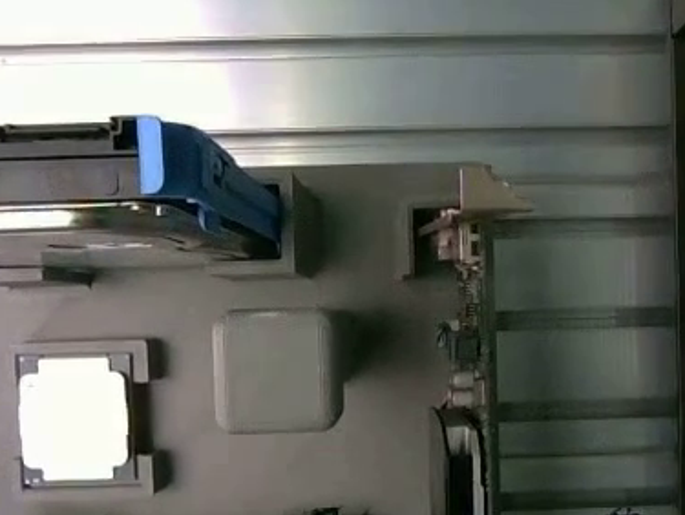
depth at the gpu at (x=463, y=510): 22.4 cm
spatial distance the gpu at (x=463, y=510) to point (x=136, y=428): 15.4 cm
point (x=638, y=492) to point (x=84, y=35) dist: 31.2 cm
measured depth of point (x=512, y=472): 30.2 cm
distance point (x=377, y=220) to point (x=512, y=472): 12.4 cm
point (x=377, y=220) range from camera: 30.9 cm
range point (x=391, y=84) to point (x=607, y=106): 9.4 cm
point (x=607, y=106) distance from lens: 30.6 cm
